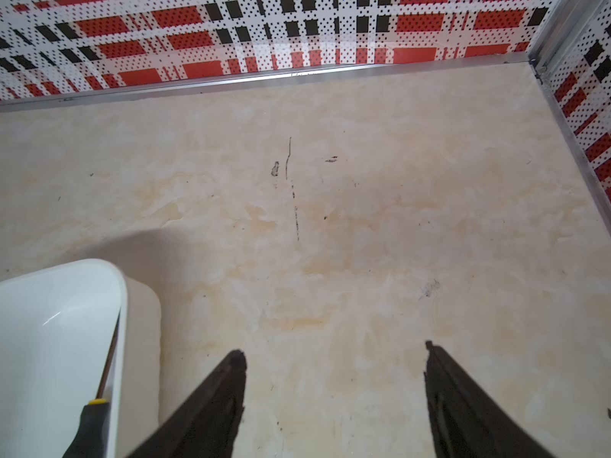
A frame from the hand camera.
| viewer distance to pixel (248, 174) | 36.1 centimeters |
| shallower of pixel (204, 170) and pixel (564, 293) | pixel (564, 293) |
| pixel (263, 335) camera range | 27.3 centimeters |
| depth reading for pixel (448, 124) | 32.7 centimeters |
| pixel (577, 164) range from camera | 27.1 centimeters |
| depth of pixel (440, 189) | 29.3 centimeters |
